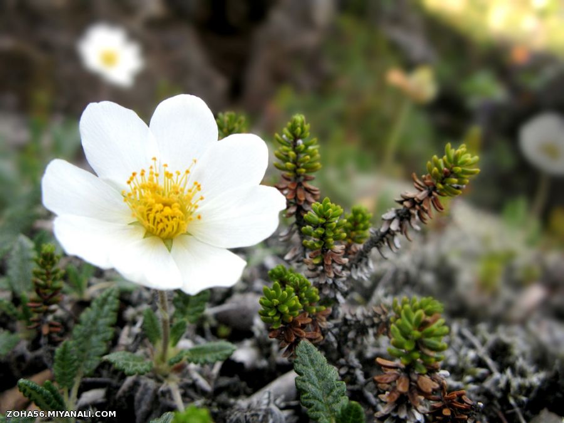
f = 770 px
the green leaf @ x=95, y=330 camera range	4.1 inches.
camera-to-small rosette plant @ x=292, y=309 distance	3.6 inches.
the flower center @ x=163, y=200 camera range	3.9 inches.
